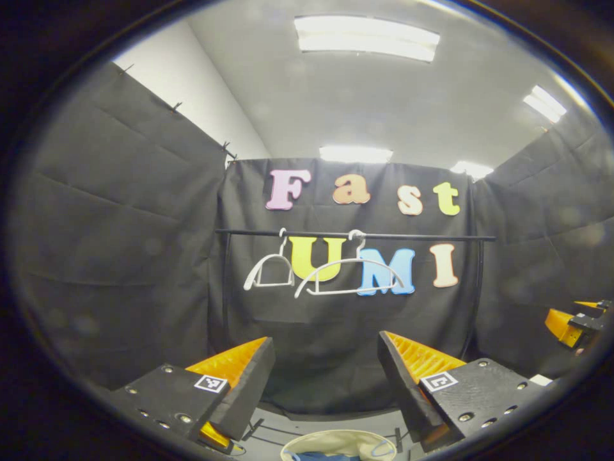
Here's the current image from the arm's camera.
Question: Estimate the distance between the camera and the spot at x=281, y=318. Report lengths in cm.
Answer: 101.1cm

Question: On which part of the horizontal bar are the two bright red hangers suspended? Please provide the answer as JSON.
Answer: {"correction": "The two hangers are white, not bright red.", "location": "left and middle parts of the bar"}

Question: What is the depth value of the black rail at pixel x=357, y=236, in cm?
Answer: 55.7cm

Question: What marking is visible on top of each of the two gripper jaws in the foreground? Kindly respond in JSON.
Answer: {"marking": "square fiducial-style tag", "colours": ["black", "white"]}

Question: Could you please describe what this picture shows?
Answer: The picture is a fisheye view of a black-curtained area in which hangers are suspended from a rail in front of colourful letters reading "Fast UMI", with gripper jaws and a light-coloured container in the foreground.

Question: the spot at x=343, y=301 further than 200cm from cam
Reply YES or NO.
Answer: NO

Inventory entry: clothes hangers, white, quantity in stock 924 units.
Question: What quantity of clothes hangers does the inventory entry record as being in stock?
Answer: The entry records 924 units in stock.

